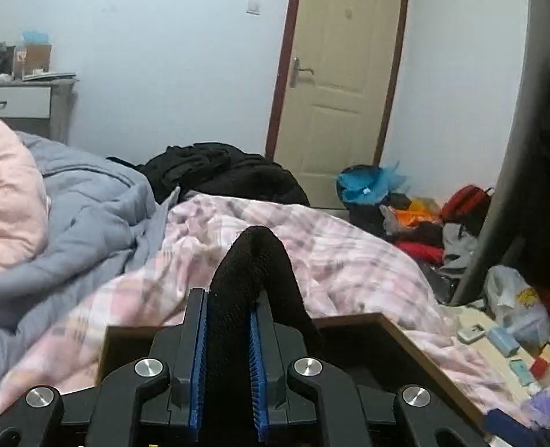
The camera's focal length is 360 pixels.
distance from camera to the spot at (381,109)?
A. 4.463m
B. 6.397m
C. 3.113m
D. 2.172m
D.
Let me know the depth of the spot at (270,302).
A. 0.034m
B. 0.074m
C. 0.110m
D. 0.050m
C.
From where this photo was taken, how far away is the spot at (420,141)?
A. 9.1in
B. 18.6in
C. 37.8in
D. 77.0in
D.
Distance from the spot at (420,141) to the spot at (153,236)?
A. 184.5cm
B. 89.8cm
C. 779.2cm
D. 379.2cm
A.
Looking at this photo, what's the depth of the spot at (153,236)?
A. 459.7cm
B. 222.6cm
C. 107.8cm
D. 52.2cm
D.
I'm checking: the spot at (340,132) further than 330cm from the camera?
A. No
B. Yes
A.
